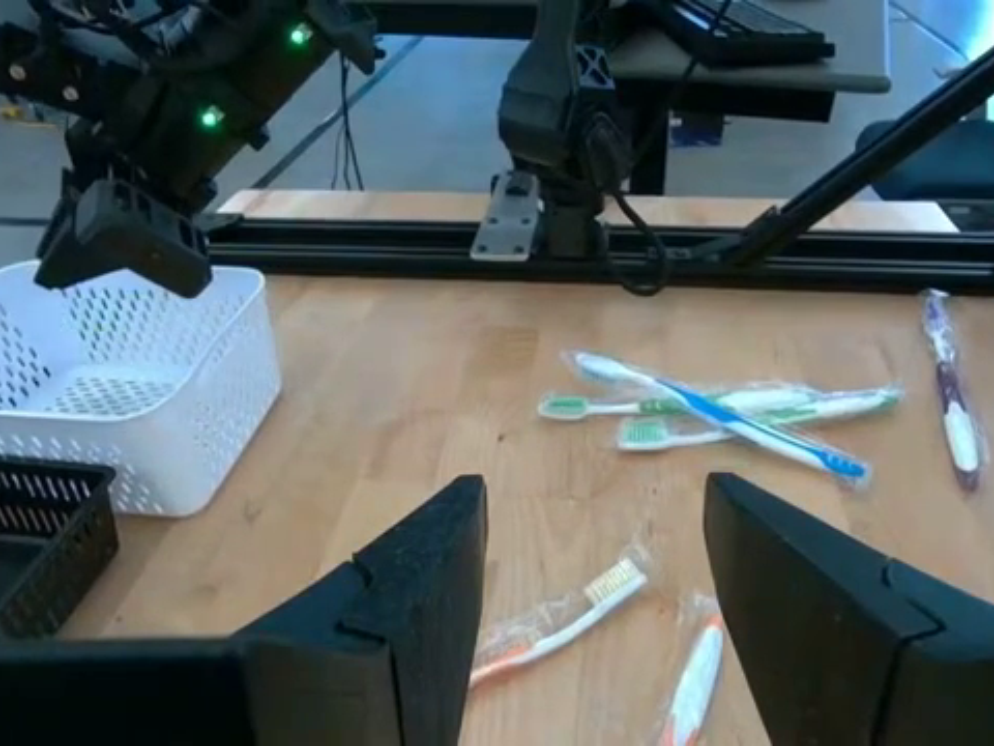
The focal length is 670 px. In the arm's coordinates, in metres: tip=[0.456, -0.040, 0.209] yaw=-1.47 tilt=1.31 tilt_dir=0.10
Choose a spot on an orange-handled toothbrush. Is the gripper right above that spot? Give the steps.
Orange-handled toothbrush: pixel (566, 635)
Going straight down, the gripper lands: below the image
Gap right in the image ~ 0.004 m
Gap up in the image ~ 0.108 m
Image right, in the arm's axes = (cos(yaw), sin(yaw)) = (cos(-1.47), sin(-1.47)) = (0.101, -0.995)
Image up, in the arm's axes = (-sin(yaw), cos(yaw)) = (0.995, 0.101)
Move = gap right * image right + gap up * image up = 0.004 * (0.101, -0.995) + 0.108 * (0.995, 0.101) = (0.108, 0.007) m
New position = tip + move = (0.456, -0.040) + (0.108, 0.007) = (0.564, -0.033) m
Distance to move = sqrt(0.108**2 + 0.007**2) = 0.108 m
Lined up (within 0.02 m)? 0.108 >= 0.02, so no
